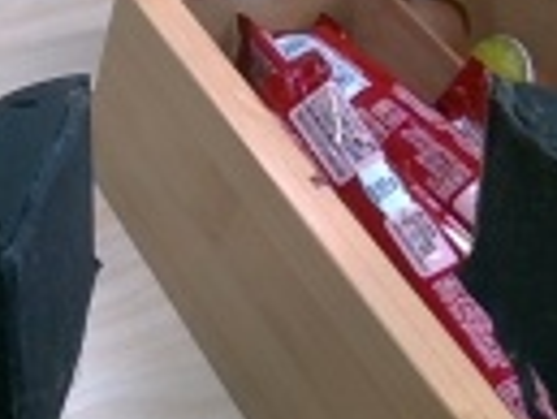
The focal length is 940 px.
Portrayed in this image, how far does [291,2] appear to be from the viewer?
0.278 metres

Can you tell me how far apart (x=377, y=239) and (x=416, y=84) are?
0.070m

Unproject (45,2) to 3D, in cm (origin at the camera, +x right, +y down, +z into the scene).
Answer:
(-8.8, -7.8, 34.3)

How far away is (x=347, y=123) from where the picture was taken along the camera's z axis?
23.2 cm

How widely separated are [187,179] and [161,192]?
0.055ft

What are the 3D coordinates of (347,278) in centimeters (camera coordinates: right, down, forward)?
(1.4, 1.4, 20.6)

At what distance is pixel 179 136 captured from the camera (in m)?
0.245

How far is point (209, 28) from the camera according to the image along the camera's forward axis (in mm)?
263

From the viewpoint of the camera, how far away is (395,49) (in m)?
0.279

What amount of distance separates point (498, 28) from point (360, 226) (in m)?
0.139

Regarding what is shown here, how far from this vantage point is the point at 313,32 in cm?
28.2

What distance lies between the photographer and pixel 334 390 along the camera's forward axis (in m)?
0.222

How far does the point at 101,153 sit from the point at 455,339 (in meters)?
0.128

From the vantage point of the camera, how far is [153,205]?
268 millimetres

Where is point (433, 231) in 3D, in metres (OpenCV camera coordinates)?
(0.036, 0.004, 0.222)

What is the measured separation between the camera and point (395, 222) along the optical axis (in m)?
0.222

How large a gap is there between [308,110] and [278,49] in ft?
0.119
